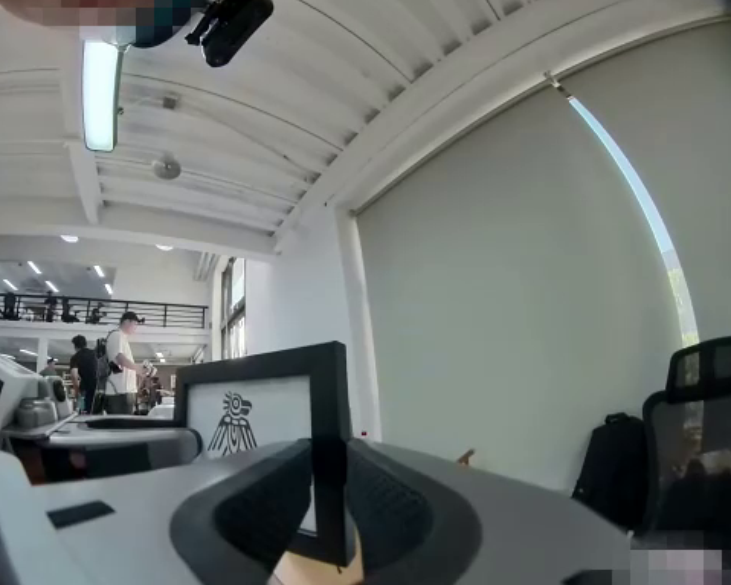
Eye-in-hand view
which nearer the spot at 273,359 or the spot at 359,177 - The spot at 273,359.
which nearer the spot at 313,329 or the spot at 338,428 - The spot at 338,428.
which nearer the spot at 415,217 or the spot at 299,433 - The spot at 299,433.
distance camera to the spot at 383,275 - 1.84m.
dist the spot at 415,217 to the spot at 313,329 - 1.28m.
real distance the spot at 383,275 to the spot at 338,428 - 1.76m.
spatial distance the spot at 299,433 to the spot at 273,359 - 0.04m.
